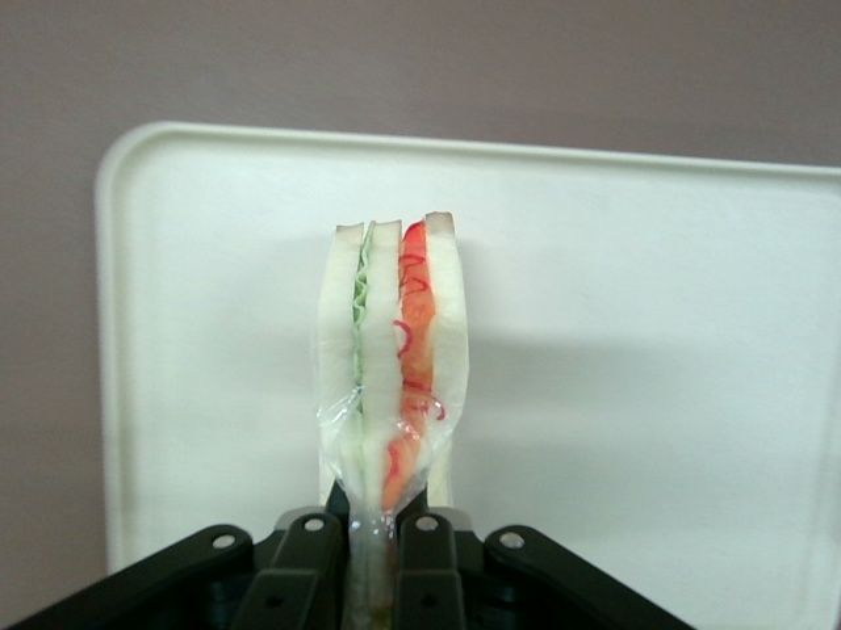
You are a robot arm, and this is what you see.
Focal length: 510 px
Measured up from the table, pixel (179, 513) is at 0.000m.
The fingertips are 0.095m off the table.
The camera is 0.250m above the table.
